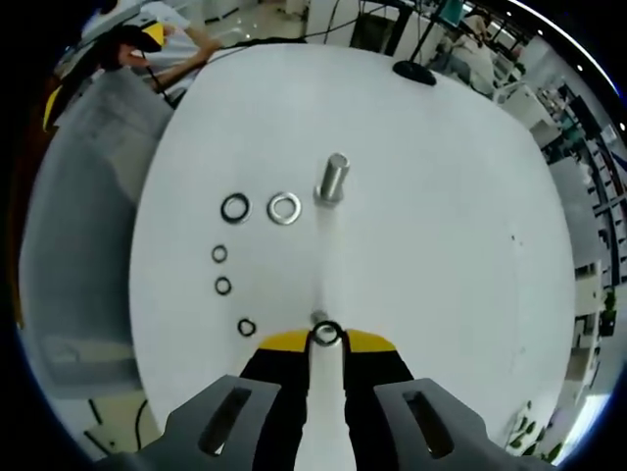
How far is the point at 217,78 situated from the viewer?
263 mm

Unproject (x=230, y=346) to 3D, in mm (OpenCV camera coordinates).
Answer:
(-89, 106, 172)

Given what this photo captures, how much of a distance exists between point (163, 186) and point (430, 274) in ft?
1.135

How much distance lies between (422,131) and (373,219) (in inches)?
7.55

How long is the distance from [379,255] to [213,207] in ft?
0.615

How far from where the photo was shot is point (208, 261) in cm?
19.0

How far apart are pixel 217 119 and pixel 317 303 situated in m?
0.281

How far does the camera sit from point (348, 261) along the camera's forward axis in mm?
208

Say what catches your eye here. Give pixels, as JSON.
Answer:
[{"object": "small washer", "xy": [338, 333]}]

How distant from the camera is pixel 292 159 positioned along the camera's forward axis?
230mm

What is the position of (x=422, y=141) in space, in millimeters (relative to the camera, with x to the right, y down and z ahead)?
(156, -151, 268)

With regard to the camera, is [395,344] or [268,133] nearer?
[395,344]

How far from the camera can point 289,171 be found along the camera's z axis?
225 millimetres

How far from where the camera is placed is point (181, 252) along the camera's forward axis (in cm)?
18.8

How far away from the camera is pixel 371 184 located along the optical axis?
0.233 m

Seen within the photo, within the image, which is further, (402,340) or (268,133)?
(268,133)

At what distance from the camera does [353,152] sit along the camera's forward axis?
0.242m

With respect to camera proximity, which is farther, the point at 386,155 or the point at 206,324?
the point at 386,155
